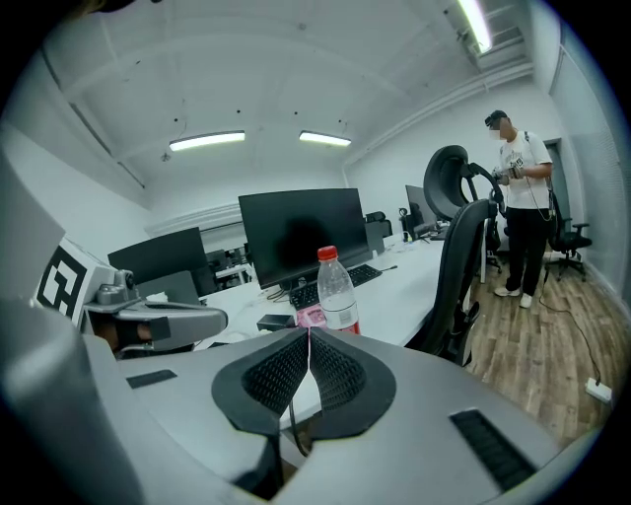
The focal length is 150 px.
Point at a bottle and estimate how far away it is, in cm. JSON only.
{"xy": [337, 291], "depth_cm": 23.4}
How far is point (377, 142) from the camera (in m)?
2.672
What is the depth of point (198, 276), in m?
0.694
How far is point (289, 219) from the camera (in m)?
0.584
